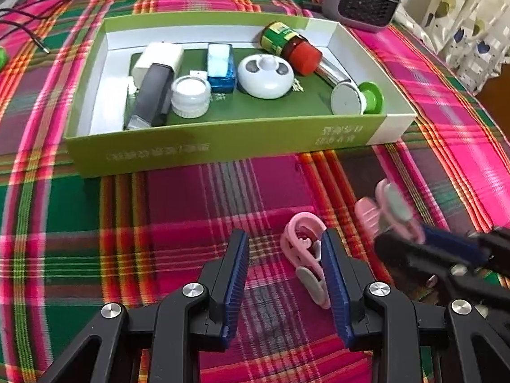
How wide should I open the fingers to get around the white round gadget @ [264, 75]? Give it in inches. approx. 1.7 in
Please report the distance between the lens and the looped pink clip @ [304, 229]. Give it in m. approx. 0.145 m
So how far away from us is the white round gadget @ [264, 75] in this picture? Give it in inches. approx. 8.0 in
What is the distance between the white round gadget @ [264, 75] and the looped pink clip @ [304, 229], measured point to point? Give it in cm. approx. 12.1 cm
